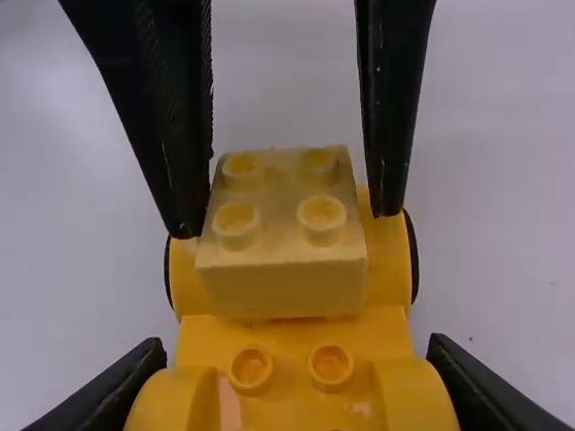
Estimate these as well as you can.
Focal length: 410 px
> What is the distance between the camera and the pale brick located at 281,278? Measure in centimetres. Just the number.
7.9
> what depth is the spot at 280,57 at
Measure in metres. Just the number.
0.221
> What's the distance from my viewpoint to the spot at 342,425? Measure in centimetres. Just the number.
7.8
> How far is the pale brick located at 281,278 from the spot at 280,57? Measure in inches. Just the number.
6.8
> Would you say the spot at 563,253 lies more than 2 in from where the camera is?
yes
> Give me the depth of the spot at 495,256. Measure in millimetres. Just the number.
122
